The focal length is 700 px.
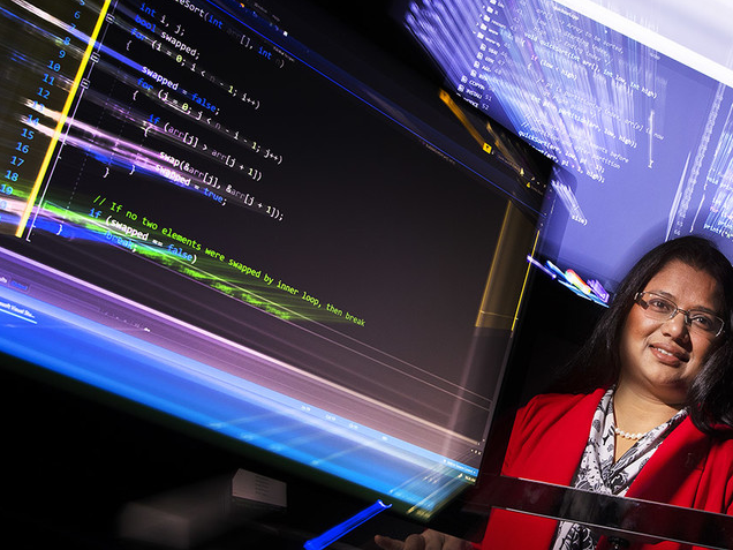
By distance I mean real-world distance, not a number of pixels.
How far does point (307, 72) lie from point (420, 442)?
561 millimetres

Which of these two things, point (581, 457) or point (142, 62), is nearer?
point (142, 62)

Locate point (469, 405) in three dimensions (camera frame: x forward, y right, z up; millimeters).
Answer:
(1124, 167, -211)

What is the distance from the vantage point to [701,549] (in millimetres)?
1201

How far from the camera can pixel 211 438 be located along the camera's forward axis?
2.82ft

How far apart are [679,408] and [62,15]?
1150 mm

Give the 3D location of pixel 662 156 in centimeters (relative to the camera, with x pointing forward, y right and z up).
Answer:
(135, 59, 24)

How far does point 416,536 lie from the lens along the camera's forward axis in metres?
1.13

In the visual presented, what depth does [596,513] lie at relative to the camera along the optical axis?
1169 millimetres

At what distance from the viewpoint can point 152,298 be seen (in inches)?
31.0

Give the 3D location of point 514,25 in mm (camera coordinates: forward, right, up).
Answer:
(1271, 275, 464)

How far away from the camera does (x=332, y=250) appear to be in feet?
3.06

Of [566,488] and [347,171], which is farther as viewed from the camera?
[566,488]

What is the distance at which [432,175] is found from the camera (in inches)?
40.2

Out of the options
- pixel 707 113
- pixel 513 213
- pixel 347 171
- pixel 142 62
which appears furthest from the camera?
pixel 707 113

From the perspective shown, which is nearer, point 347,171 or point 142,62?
point 142,62

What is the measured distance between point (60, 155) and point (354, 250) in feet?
1.23

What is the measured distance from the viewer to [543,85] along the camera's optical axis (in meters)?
1.30

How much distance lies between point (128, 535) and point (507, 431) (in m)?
0.68

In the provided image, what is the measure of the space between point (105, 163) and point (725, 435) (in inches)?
45.5

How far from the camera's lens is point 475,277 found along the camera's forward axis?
1.10m

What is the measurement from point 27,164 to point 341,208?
14.5 inches

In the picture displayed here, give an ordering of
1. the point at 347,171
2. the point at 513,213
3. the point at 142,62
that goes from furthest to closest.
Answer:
1. the point at 513,213
2. the point at 347,171
3. the point at 142,62
